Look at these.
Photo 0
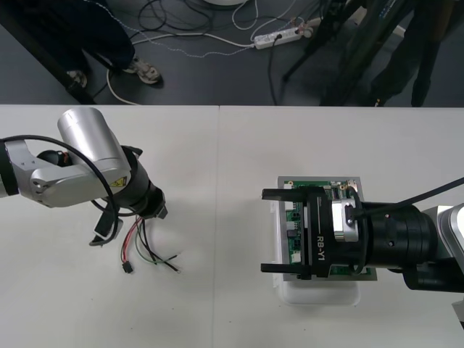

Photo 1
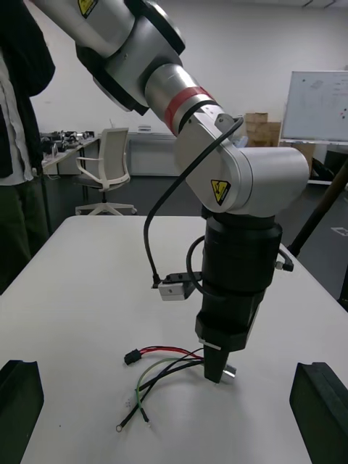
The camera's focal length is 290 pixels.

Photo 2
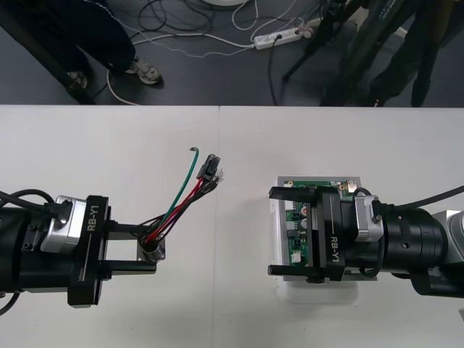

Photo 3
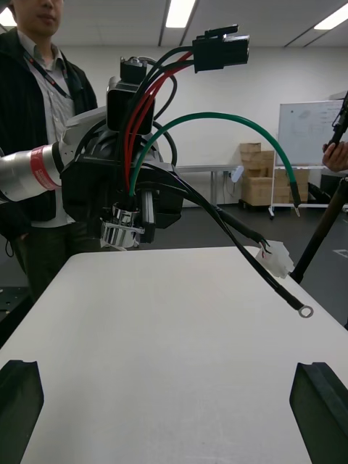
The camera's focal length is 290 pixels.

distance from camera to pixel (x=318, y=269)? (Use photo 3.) 2.66 m
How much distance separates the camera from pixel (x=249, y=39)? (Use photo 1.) 4.56 m
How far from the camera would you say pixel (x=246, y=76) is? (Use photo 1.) 4.77 m
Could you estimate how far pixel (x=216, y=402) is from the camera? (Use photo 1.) 0.39 m
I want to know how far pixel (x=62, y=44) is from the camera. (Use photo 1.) 4.36 m
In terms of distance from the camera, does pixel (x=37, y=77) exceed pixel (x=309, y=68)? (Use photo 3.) no
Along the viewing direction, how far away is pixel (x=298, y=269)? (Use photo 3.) 1.15 m
